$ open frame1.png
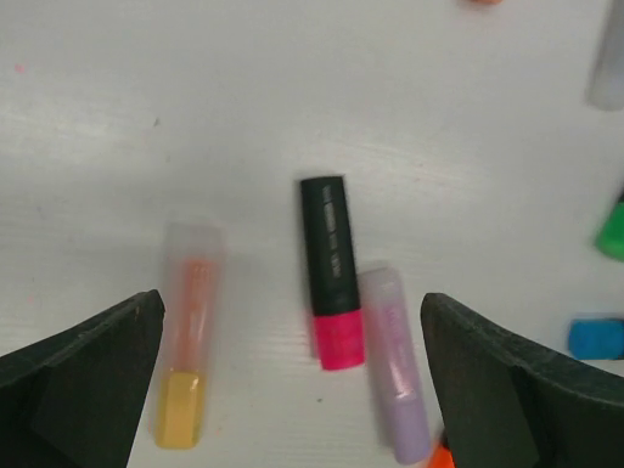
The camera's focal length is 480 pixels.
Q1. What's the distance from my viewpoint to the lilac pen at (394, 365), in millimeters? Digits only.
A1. 268

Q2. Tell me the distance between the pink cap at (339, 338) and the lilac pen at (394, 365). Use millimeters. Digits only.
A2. 39

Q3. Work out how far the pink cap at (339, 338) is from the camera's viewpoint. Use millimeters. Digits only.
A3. 256

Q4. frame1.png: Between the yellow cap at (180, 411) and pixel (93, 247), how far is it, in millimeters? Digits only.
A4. 93

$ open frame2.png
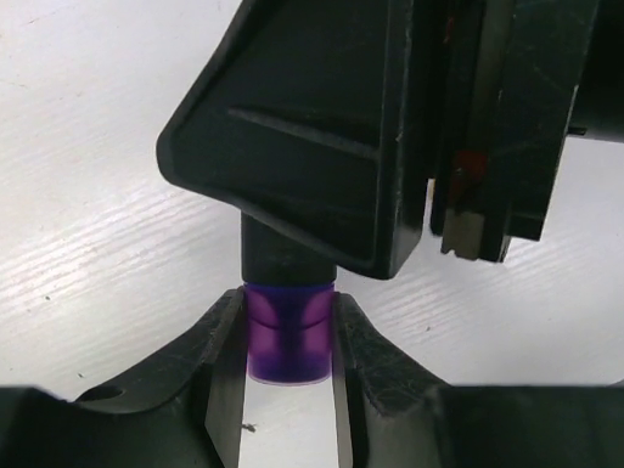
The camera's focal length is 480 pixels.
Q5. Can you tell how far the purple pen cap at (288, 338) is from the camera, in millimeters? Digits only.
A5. 136

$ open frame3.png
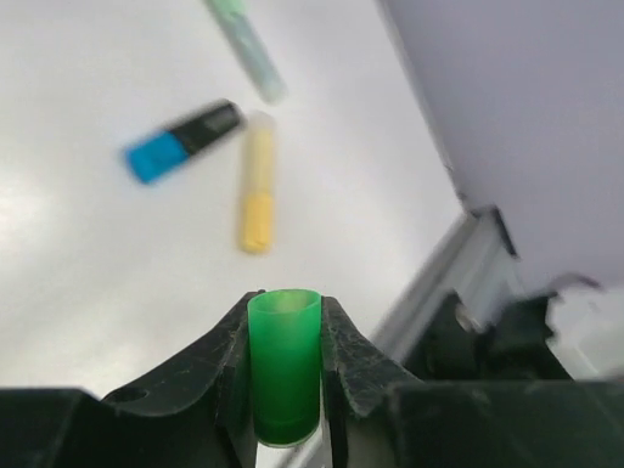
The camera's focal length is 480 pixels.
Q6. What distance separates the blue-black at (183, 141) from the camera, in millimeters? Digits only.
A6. 321

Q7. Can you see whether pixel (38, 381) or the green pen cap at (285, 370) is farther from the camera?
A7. pixel (38, 381)

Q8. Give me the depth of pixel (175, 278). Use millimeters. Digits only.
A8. 313

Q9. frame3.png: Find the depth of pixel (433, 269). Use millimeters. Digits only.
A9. 568

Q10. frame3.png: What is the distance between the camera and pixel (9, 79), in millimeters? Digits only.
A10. 263

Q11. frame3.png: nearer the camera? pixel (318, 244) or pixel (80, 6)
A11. pixel (80, 6)

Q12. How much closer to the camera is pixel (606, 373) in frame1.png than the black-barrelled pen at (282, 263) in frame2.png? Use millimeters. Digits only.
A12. 48

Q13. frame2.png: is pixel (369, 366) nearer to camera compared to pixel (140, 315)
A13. Yes.

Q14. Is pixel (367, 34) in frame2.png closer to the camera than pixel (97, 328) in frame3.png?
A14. Yes.

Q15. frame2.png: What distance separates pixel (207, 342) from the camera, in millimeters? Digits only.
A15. 100

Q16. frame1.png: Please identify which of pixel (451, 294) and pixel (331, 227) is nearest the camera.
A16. pixel (331, 227)

